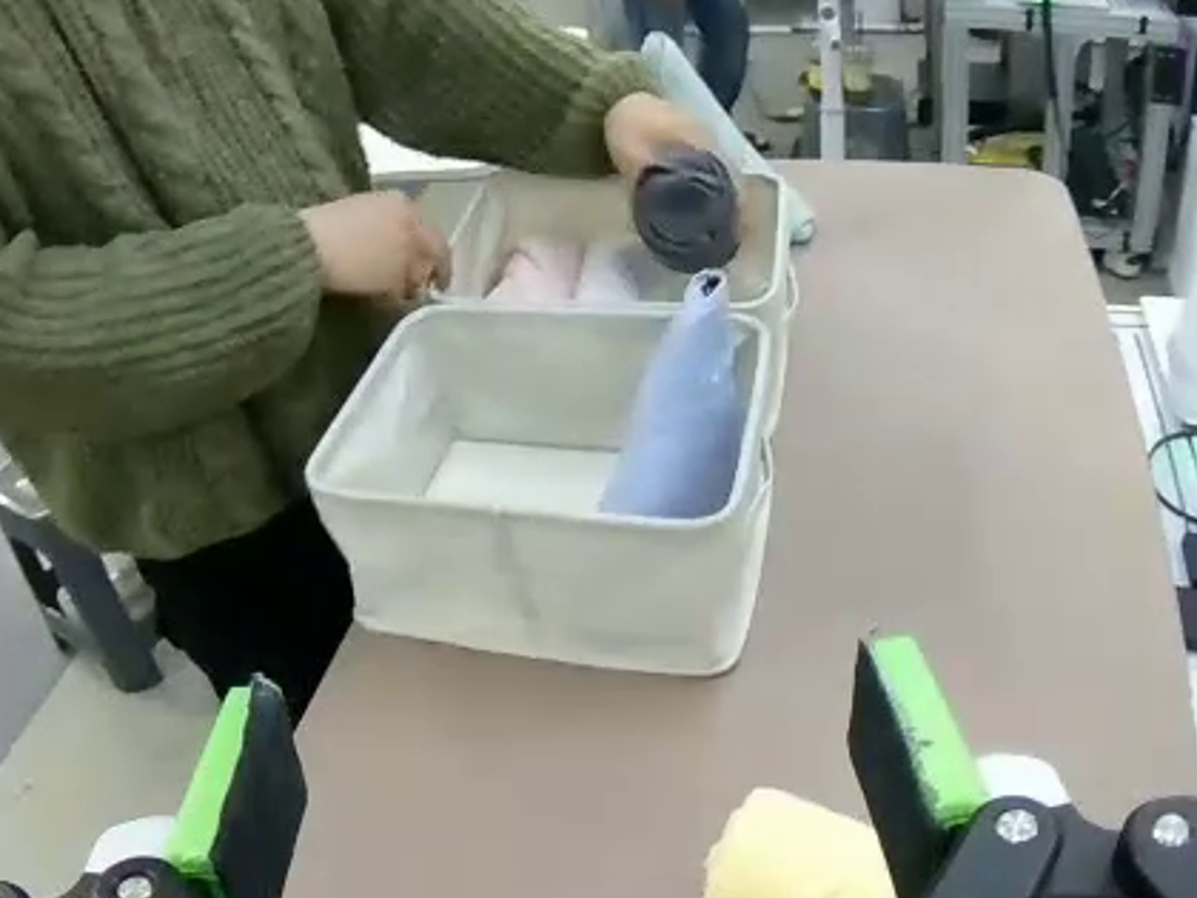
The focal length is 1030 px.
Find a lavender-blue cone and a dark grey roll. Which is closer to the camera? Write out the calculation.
Lavender-blue cone: at (676, 409), depth ≈ 66.3 cm
Dark grey roll: at (682, 212), depth ≈ 83.2 cm
Depths: 66.3 < 83.2
Closer to the camera: lavender-blue cone
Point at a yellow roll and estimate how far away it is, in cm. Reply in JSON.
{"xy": [839, 888], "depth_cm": 44.5}
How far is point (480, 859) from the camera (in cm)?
57.5
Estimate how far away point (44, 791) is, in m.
1.69
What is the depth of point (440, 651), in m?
0.71
